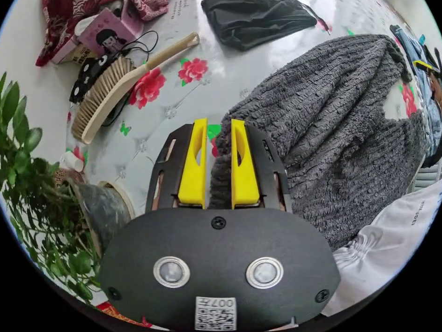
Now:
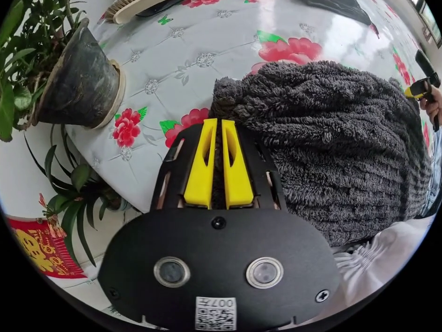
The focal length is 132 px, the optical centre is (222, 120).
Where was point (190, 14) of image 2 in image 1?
[142, 119]
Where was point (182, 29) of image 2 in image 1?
[144, 141]
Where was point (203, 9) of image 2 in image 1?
[150, 109]
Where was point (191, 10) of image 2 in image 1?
[141, 112]
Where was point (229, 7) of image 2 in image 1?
[171, 99]
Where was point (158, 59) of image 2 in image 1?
[142, 176]
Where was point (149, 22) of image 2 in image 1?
[112, 130]
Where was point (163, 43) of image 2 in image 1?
[136, 158]
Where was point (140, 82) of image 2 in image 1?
[139, 196]
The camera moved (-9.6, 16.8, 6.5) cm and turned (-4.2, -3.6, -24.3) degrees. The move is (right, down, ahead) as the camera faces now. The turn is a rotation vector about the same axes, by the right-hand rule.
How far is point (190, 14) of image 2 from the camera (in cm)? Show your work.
Match in image 1: (142, 119)
Lens distortion: too large to triangulate
Estimated depth ≈ 28.5 cm
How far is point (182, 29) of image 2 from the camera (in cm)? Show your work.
Match in image 1: (144, 141)
Lens distortion: too large to triangulate
Estimated depth ≈ 27.4 cm
